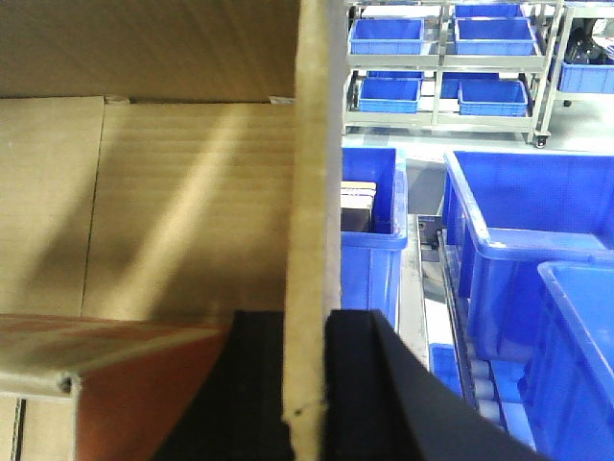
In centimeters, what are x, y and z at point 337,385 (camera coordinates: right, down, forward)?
(0.5, 3.0, 8.3)

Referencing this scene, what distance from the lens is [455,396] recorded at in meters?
0.077

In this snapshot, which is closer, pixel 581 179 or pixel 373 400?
pixel 373 400

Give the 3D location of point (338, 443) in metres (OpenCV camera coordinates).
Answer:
(0.005, 0.034, 0.070)

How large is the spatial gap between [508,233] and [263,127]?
0.666 meters

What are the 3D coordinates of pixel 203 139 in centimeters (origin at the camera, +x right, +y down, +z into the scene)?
(-5.8, -4.3, 27.0)

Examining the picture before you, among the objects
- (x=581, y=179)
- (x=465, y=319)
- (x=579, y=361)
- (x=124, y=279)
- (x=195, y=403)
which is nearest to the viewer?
(x=195, y=403)

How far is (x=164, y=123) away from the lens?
0.869ft

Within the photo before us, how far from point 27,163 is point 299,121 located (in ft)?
0.926

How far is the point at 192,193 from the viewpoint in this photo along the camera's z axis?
0.277 metres

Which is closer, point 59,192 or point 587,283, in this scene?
point 59,192

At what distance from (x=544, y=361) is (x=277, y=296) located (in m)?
0.380

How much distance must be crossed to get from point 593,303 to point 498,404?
0.533ft

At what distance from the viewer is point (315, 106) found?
9.3cm

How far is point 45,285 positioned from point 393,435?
0.940 feet

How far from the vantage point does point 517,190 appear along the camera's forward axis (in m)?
0.988

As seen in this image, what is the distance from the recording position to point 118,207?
0.286m

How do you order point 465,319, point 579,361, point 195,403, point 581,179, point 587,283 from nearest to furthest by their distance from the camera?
point 195,403
point 579,361
point 587,283
point 465,319
point 581,179

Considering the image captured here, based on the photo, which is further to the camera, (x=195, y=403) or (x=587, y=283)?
(x=587, y=283)

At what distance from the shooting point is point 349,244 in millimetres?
603

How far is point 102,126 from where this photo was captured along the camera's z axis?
28.2 centimetres

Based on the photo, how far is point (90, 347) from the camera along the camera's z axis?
0.534 ft

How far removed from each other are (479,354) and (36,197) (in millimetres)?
563
